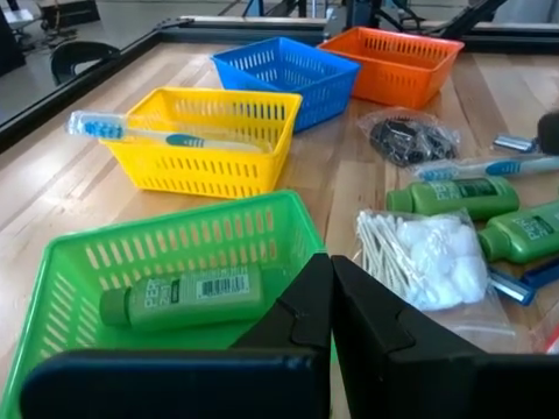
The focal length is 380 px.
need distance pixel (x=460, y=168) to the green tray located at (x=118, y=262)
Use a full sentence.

The real-world distance between pixel (x=460, y=168) and the green tray located at (x=118, y=262) is approximately 292 millimetres.

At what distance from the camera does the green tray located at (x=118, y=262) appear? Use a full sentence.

The green tray located at (x=118, y=262) lies at roughly 242 millimetres from the camera.

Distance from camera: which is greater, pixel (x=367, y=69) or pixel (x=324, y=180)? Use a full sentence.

Of pixel (x=367, y=69) and pixel (x=324, y=180), the camera is farther from pixel (x=367, y=69).

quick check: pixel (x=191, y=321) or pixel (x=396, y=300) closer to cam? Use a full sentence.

Comparing pixel (x=191, y=321) with pixel (x=396, y=300), the nearer to the camera is pixel (x=396, y=300).

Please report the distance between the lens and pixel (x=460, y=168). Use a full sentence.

Pixel (x=460, y=168) appears at a camera distance of 336 millimetres.

